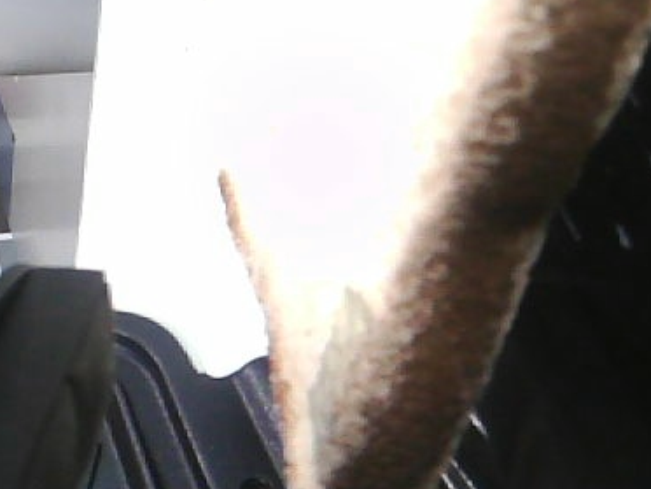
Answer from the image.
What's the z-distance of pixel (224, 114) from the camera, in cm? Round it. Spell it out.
fourteen centimetres

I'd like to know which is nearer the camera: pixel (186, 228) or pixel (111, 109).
pixel (186, 228)

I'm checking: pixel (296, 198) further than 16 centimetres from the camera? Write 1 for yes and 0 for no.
0

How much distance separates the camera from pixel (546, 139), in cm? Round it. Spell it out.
seven centimetres

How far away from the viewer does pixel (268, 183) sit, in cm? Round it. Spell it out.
twelve centimetres

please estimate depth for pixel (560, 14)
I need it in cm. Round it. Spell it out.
seven centimetres

